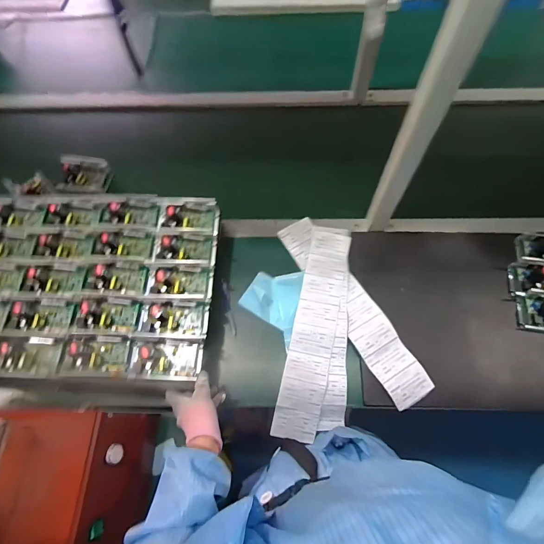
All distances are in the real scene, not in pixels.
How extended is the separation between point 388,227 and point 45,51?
55.49 inches

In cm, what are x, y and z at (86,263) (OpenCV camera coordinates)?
(-40.1, -1.7, 71.6)

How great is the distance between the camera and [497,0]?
35.0 centimetres

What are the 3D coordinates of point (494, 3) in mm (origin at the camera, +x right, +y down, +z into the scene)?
(241, -290, 353)

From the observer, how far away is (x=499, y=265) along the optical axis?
76.4 centimetres

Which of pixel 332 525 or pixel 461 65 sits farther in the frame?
pixel 461 65

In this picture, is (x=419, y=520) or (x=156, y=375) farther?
(x=156, y=375)

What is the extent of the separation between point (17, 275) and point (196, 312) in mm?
397

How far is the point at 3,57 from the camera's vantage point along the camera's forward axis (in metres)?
1.16

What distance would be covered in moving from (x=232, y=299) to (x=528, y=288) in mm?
659

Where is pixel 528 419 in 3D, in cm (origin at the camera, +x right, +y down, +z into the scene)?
(49.1, 28.3, 60.4)

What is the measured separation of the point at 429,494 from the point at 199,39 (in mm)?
1525

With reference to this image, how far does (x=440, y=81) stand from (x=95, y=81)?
4.888ft

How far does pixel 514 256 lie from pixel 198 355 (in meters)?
0.75

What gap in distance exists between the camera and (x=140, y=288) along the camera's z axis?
68.8 centimetres

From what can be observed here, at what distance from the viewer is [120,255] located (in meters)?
0.69

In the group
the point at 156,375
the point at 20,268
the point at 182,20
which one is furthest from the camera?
the point at 182,20

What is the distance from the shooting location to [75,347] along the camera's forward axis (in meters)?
0.60

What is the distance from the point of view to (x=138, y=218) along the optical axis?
74.9 cm

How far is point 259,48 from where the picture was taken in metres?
1.35

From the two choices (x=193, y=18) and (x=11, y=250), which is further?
(x=193, y=18)

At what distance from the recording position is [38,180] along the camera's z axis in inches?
35.24

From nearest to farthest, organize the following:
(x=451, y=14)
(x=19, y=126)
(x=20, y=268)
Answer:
(x=451, y=14)
(x=20, y=268)
(x=19, y=126)
